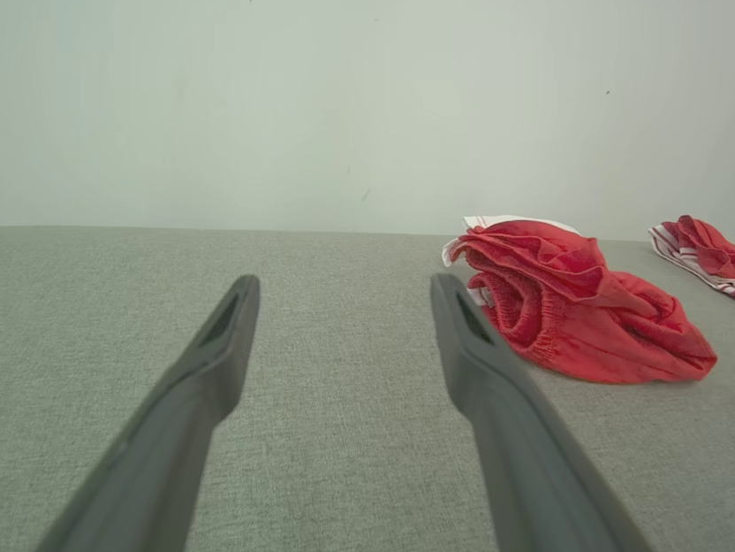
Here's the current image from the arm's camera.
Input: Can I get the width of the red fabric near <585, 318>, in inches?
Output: 2.9
